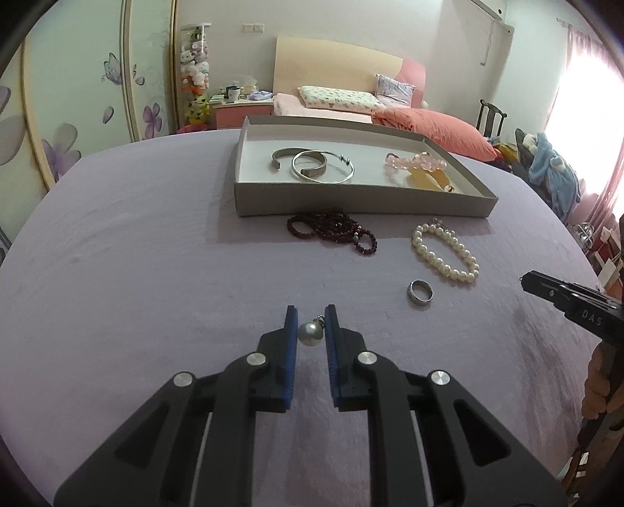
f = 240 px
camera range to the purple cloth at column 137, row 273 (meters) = 0.151
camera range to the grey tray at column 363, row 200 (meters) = 0.215
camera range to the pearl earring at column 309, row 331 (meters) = 0.116
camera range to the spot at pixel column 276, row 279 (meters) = 0.167
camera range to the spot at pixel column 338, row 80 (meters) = 1.720
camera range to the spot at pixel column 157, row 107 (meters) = 1.242
